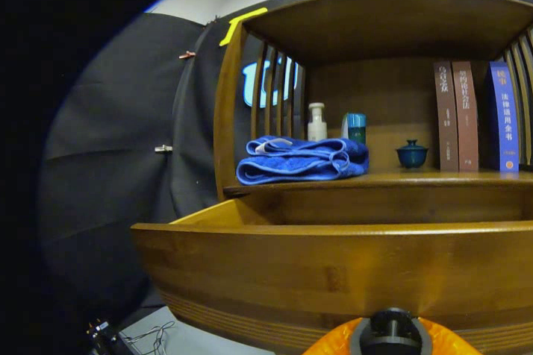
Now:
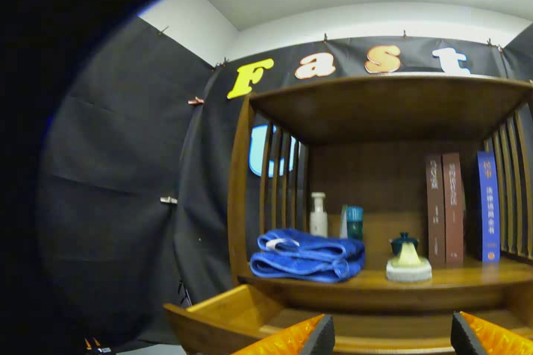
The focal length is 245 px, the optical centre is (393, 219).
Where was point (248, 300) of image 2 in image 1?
[235, 214]
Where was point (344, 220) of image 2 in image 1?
[345, 128]
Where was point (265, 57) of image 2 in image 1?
[258, 7]
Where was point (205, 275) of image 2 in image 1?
hidden
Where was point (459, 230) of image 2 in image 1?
[473, 138]
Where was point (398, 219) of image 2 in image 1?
[405, 130]
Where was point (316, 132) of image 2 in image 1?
[313, 50]
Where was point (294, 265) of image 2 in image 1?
[286, 166]
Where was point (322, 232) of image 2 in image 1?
[320, 138]
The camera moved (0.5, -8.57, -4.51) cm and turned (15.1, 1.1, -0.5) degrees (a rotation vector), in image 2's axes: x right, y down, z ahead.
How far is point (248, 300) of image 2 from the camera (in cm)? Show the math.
Same point in image 1: (235, 214)
Lens distortion: too large to triangulate
Estimated depth: about 33.6 cm
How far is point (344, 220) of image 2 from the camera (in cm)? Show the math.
Same point in image 1: (345, 128)
Lens distortion: too large to triangulate
Estimated depth: about 57.3 cm
